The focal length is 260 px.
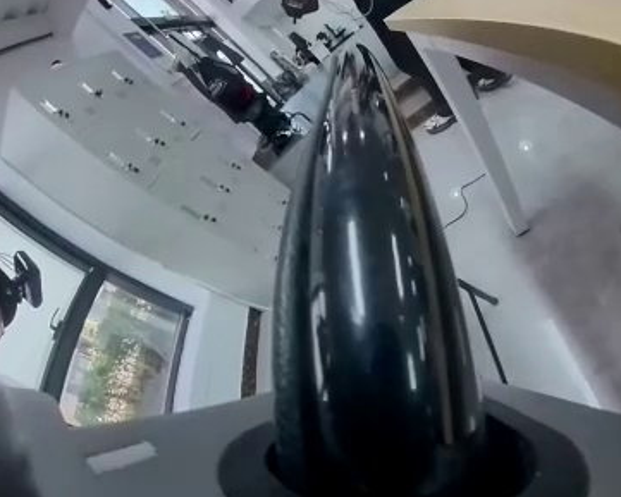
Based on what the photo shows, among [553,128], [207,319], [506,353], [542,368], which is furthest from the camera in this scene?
[207,319]

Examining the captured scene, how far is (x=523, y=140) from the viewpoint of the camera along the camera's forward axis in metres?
0.82

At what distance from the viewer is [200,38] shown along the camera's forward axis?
2.18 m

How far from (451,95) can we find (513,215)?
0.44 metres

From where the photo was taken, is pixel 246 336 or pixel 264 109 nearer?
pixel 246 336

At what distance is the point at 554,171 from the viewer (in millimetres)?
643

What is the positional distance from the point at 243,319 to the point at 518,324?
1.63 m

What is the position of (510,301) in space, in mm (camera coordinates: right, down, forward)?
(596, 175, 628)

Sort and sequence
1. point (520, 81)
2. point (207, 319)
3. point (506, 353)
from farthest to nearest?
point (207, 319) → point (520, 81) → point (506, 353)

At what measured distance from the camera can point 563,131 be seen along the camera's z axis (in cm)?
66.2

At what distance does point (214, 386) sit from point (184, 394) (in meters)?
0.17

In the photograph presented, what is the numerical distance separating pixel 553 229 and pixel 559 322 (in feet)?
1.04

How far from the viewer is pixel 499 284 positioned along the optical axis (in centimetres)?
67.8

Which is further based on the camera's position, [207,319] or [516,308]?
[207,319]

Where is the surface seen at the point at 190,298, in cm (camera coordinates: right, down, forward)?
(-83.5, 33.4, 183.7)

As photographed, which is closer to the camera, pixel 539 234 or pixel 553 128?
pixel 539 234

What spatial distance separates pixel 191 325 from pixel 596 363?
2.02 m

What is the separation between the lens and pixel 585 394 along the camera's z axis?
1.133 ft

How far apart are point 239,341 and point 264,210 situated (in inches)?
33.81

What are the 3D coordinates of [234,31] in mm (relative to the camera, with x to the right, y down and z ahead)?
(-2090, -4814, 5178)

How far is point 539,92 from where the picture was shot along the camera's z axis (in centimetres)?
84.4

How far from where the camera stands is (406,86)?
1633 millimetres

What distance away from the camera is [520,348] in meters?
0.55
